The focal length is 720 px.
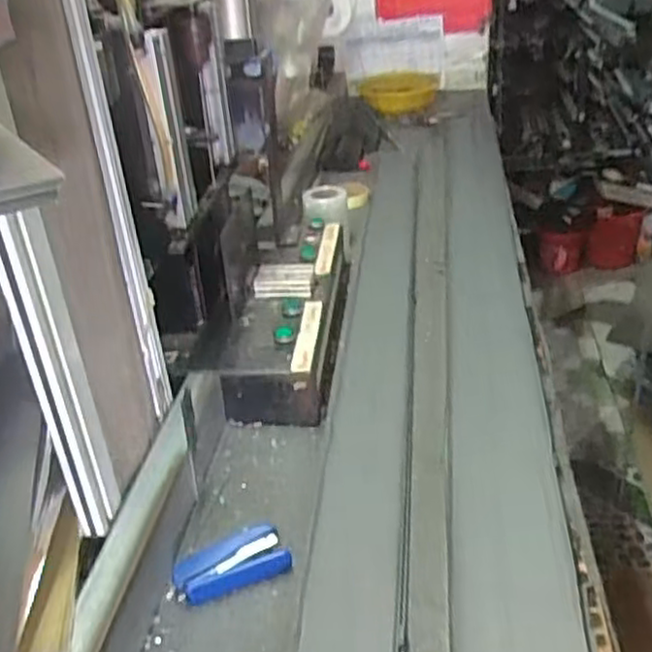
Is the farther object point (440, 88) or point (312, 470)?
point (440, 88)

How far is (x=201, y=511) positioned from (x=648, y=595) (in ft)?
4.478

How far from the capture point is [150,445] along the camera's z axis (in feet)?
2.427

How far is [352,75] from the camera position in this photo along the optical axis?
2.203 m

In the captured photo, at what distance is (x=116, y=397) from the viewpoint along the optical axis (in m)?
0.681

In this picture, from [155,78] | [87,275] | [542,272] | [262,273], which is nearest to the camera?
[87,275]

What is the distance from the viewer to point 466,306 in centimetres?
111.1

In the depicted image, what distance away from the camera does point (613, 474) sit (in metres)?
2.001

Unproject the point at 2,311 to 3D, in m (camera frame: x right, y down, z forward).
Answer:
(-0.236, -0.010, 0.511)

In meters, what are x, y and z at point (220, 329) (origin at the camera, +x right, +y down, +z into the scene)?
(-0.142, 0.005, 0.956)

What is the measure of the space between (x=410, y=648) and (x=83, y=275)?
16.66 inches

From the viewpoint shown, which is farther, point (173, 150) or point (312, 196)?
point (312, 196)

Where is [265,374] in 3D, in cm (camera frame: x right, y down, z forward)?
(-7.3, 5.7, 85.3)

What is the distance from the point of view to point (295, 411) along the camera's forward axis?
0.875 metres

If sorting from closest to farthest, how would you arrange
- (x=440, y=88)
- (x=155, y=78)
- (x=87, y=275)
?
(x=87, y=275) → (x=155, y=78) → (x=440, y=88)

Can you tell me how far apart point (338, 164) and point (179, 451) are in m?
1.130

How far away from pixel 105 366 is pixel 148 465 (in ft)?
0.422

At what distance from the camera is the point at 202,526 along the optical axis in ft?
2.428

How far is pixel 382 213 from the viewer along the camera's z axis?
1531 millimetres

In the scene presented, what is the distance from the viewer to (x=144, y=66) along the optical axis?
0.722 meters

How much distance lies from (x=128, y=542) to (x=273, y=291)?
44.1cm

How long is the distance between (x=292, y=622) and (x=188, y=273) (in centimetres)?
45.8
